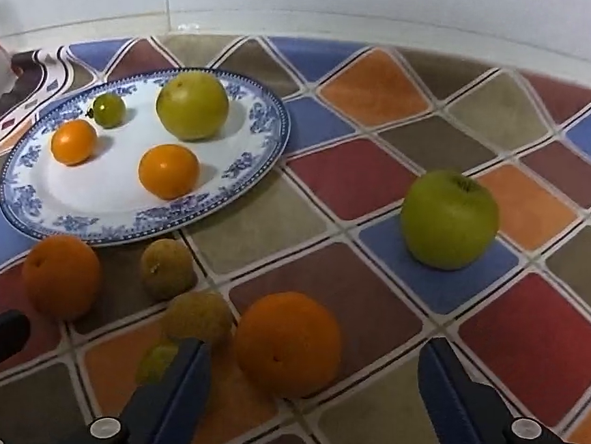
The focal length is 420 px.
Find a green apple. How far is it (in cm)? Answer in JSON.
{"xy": [447, 213], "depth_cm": 18.5}
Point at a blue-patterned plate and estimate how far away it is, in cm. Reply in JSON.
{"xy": [95, 201], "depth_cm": 23.7}
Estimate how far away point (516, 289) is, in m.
0.201
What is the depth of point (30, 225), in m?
0.208
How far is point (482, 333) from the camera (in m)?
0.183
